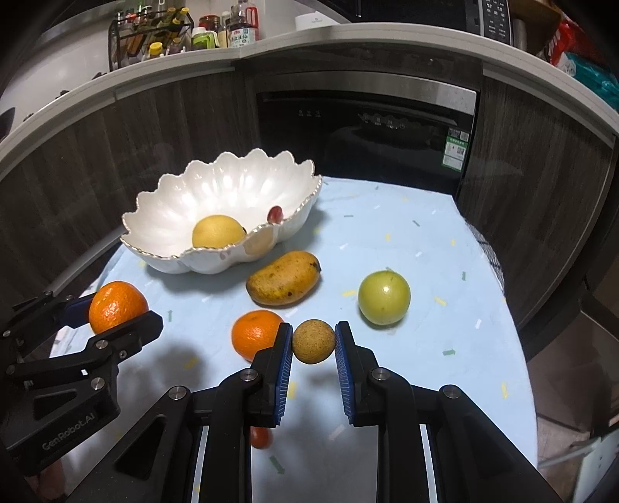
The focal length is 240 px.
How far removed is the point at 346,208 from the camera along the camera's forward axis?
0.356 metres

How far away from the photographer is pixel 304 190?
32.2 centimetres

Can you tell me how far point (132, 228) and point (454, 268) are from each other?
0.417 meters

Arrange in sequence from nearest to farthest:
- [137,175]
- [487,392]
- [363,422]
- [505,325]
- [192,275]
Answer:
[363,422]
[487,392]
[505,325]
[192,275]
[137,175]

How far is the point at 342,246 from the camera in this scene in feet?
0.966

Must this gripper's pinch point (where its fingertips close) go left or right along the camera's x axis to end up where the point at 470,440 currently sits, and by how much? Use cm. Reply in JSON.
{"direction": "right", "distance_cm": 4.6}

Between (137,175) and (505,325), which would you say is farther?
(137,175)

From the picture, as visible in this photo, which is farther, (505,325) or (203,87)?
(203,87)

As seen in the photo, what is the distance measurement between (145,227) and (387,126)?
490mm

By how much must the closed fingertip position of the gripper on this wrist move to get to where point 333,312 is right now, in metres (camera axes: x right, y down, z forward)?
(0.019, 0.006, 0.096)

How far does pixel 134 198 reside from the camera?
46.6 cm

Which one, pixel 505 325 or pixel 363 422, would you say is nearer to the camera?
pixel 363 422

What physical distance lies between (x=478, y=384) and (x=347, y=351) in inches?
6.22

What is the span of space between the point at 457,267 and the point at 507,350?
12.1 cm

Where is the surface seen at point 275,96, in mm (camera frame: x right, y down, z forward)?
(-102, -472, 531)

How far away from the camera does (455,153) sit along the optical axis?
0.368m

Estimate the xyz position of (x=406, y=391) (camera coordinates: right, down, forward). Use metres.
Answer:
(0.031, 0.041, 0.067)

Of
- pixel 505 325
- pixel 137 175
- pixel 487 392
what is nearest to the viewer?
pixel 487 392

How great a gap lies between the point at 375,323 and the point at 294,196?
0.223 metres

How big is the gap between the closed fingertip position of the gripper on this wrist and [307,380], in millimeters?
73

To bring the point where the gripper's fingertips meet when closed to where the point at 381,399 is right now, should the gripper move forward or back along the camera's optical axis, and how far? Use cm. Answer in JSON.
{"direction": "back", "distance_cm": 6.0}

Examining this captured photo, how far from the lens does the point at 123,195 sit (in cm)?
43.4

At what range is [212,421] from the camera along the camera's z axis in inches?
2.13

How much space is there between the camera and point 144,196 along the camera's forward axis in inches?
11.67

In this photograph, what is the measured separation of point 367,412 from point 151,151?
25.95 inches

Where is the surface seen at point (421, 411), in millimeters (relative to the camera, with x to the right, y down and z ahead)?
(37, 49, 64)

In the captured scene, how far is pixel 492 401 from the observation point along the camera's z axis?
0.137m
